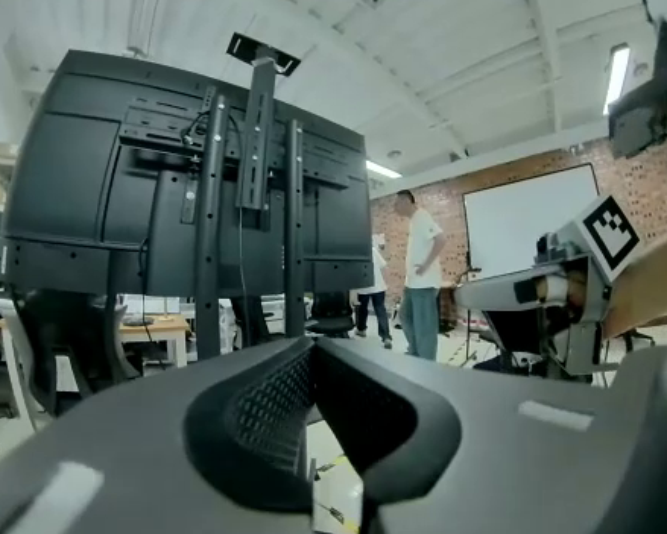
The range from the camera to point [424, 160] is 12.1 feet.
The distance between the lens and point [424, 173] is 12.6 feet.
Between point [107, 178] and point [306, 128], the more distant from the lens is point [306, 128].
